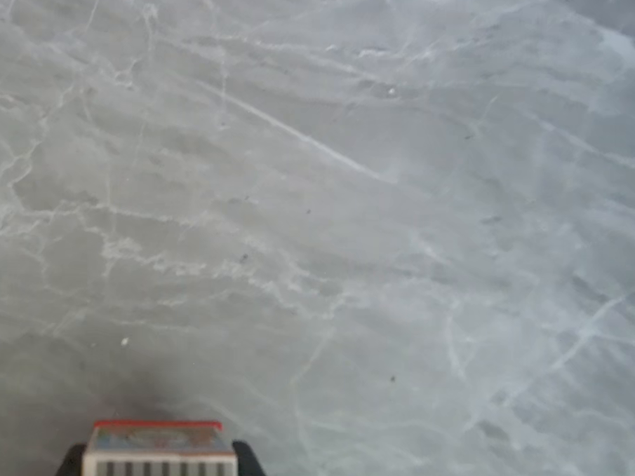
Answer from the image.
1. i need the depth for point (266, 188)
In centimeters, please. A rough figure will do. Tell me briefly.
Point (266, 188) appears at a camera distance of 15 cm.
2. When you look at this picture and think about how far things are from the camera, which would you say is nearer, point (444, 48) or point (201, 331)? Tell me briefly.
Of point (444, 48) and point (201, 331), the lower depth value goes to point (201, 331).
3. Is point (192, 390) more distant from the camera than 30 cm?
no
4. Estimate the camera's range to point (170, 195). In centimeters, please. A rough figure will do. Tell me briefly.
The z-distance from the camera to point (170, 195) is 13 cm.
5. From where this photo was taken, how far away is point (215, 97)? In centimeters, please. A rough figure will do. Tell me briefly.
Point (215, 97) is at a depth of 15 cm.
6. Point (290, 227) is how far from the camera? In centimeters, please. A rough figure will do. Tell me briefly.
The camera sees point (290, 227) at a depth of 14 cm.
7. Find the distance between point (192, 390) and point (444, 48). In centimeters, please. A rough figure will do. Tell me briefly.
The real-world distance between point (192, 390) and point (444, 48) is approximately 14 cm.
